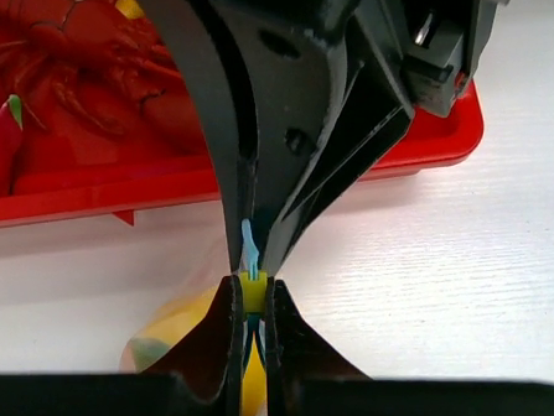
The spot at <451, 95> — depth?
0.138 m

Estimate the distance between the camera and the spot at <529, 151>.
0.343 m

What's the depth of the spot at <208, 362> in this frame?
0.082 m

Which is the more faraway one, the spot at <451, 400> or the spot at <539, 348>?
The spot at <539, 348>

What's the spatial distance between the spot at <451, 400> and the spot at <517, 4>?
0.416 m

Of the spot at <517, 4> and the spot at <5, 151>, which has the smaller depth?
The spot at <5, 151>

